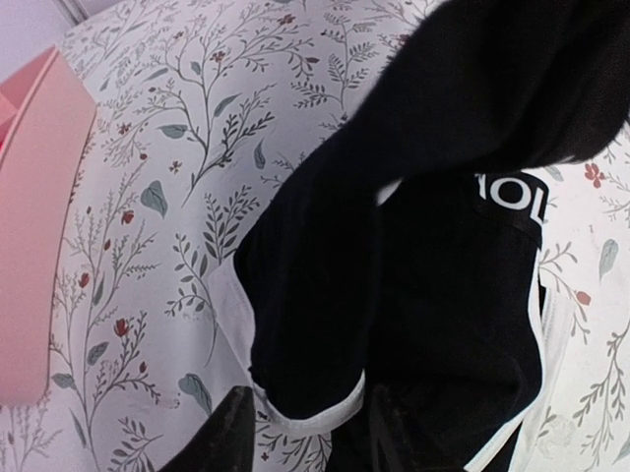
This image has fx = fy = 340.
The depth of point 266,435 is 14.3 cm.
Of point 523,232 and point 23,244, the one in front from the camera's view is point 523,232.
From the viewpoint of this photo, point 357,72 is 22.9 cm away.
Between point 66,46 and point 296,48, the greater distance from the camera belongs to point 66,46.
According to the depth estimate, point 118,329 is 17.8 cm from the camera.
